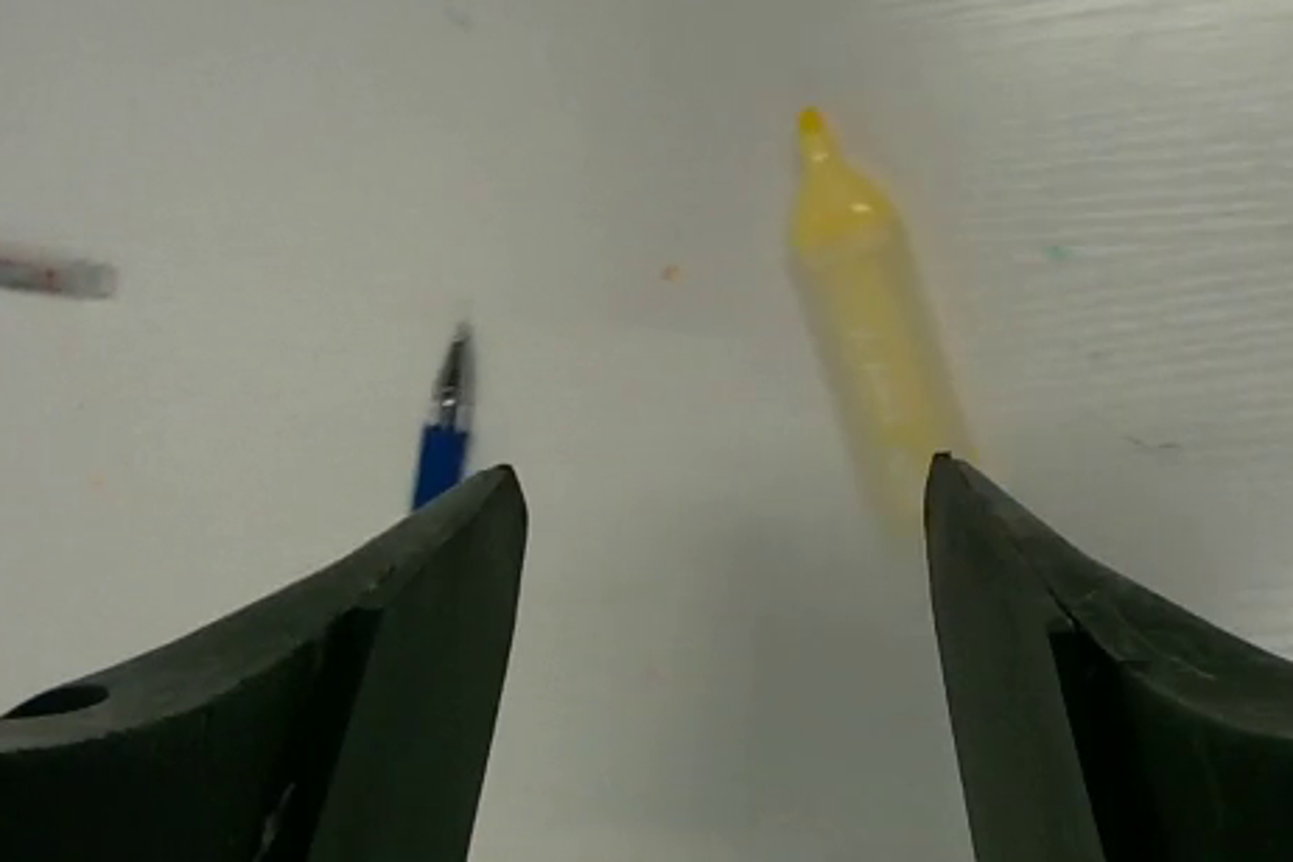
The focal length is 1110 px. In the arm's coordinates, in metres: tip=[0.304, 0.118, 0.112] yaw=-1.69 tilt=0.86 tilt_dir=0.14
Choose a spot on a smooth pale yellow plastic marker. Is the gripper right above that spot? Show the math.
Smooth pale yellow plastic marker: at (857, 278)
Spot straight below the gripper: (858, 412)
Error right in the picture: about 0.003 m
Error up in the picture: about 0.029 m
Picture right, in the arm's axes = (cos(yaw), sin(yaw)) = (cos(-1.69), sin(-1.69)) = (-0.119, -0.993)
Picture up, in the arm's axes = (-sin(yaw), cos(yaw)) = (0.993, -0.119)
Move = error right * picture right + error up * picture up = 0.003 * (-0.119, -0.993) + 0.029 * (0.993, -0.119) = (0.028, -0.006) m
New position = tip + move = (0.304, 0.118) + (0.028, -0.006) = (0.332, 0.112) m
Length of the move = sqrt(0.028^2 + (-0.006)^2) = 0.029 m
Lined up (within 0.02 m)? 0.029 >= 0.02, so no
